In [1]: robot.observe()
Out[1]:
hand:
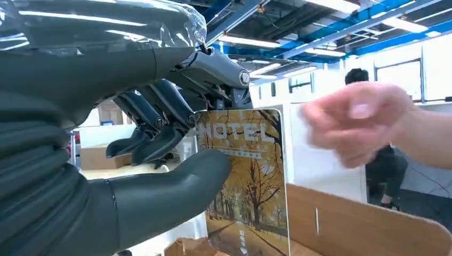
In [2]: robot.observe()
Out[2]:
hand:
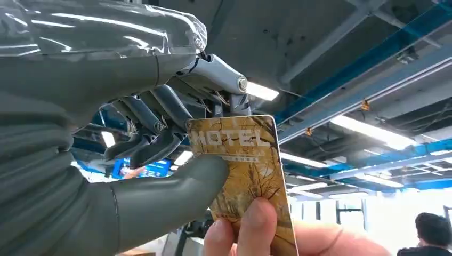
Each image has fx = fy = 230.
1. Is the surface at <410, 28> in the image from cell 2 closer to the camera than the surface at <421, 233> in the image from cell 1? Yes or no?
no
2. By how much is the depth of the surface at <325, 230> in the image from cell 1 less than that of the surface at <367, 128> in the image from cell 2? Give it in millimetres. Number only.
2751
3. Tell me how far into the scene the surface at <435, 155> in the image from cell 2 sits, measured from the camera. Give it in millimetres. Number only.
3552
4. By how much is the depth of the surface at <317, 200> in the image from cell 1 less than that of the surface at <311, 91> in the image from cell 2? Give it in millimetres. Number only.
2723
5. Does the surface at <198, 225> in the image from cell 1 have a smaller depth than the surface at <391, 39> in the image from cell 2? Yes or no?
yes
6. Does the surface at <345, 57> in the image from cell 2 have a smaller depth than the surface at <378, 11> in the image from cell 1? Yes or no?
yes
